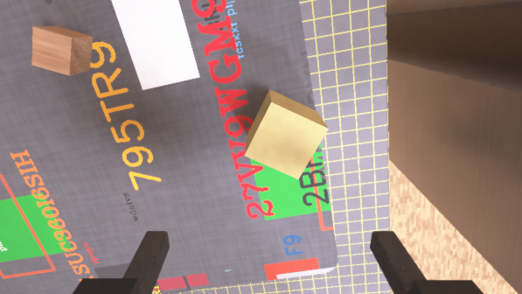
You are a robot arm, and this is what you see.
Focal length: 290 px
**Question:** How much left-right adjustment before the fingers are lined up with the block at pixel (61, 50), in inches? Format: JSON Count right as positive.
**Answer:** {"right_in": -5.6}

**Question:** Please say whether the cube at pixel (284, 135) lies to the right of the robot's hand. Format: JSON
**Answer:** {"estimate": true}

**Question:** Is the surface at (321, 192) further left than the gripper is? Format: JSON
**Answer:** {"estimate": false}

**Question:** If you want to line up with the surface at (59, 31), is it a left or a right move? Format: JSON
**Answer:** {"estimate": "left"}

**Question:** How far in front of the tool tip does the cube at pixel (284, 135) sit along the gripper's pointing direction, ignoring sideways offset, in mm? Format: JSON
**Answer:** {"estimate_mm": 68}

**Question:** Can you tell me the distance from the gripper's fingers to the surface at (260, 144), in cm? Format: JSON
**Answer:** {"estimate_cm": 7.2}

